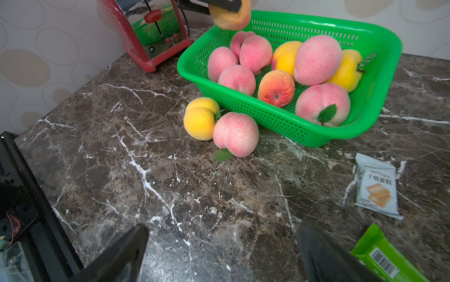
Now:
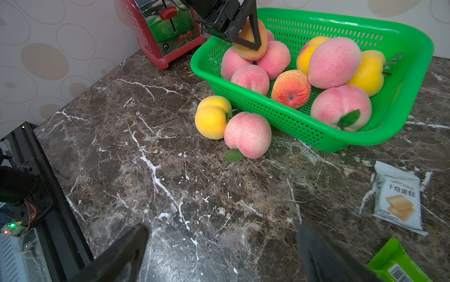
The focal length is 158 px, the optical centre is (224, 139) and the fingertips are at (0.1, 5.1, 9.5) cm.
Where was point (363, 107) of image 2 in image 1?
[341, 103]
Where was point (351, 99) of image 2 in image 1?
[330, 96]
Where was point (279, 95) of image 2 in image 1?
[265, 94]
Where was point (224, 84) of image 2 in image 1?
[211, 86]
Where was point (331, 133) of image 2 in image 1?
[313, 129]
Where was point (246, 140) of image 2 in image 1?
[234, 140]
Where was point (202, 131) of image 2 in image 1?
[191, 132]
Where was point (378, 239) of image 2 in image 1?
[360, 226]
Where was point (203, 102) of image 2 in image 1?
[191, 104]
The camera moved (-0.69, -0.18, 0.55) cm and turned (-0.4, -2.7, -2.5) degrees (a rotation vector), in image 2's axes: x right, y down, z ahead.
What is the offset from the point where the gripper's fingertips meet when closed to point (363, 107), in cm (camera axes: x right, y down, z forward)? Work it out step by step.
Match in image 1: (341, 103)
Lens distortion: small
With the camera's turn undone = (341, 103) rotated by (0.4, 2.7, 2.5) degrees = (355, 106)
Disparity in x = 355 - 363 = -8 px, too small to triangulate
Depth by eye ≈ 23.6 cm
Right of the camera ≈ 20.9 cm
Down from the camera ≈ -4.4 cm
Offset = (right, down, depth) - fingertips = (20.9, -4.4, 23.6) - (0.1, 5.1, 9.5) = (20.8, -9.5, 14.1) cm
Is that point where the fingertips would close? no
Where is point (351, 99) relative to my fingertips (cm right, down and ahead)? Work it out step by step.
Match in image 1: (330, 96)
Lens distortion: small
With the camera's turn undone = (330, 96) rotated by (0.4, 2.7, 2.5) degrees = (343, 98)
Disparity in x = 343 - 351 = -8 px, too small to triangulate
Depth by eye ≈ 24.1 cm
Right of the camera ≈ 19.5 cm
Down from the camera ≈ -5.6 cm
Offset = (right, down, depth) - fingertips = (19.5, -5.6, 24.1) - (0.1, 5.1, 9.5) = (19.4, -10.7, 14.6) cm
Is that point where the fingertips would close? no
